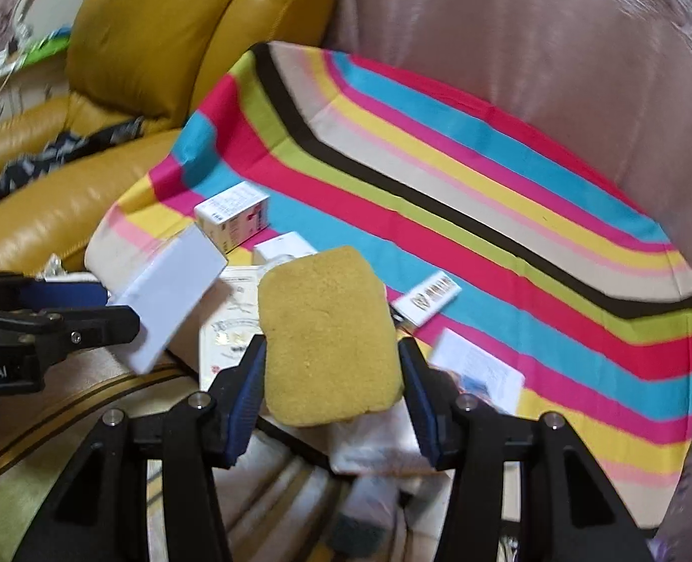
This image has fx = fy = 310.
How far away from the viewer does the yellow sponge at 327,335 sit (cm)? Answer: Looks like 9.9 centimetres.
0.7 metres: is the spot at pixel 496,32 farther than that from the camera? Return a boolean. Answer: false
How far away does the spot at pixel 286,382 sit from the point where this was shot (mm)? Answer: About 95 millimetres from the camera.
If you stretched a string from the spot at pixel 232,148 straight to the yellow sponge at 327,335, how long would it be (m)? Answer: ~0.364 metres
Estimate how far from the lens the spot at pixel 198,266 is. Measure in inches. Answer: Close to 6.3 inches.
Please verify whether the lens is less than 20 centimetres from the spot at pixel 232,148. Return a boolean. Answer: false
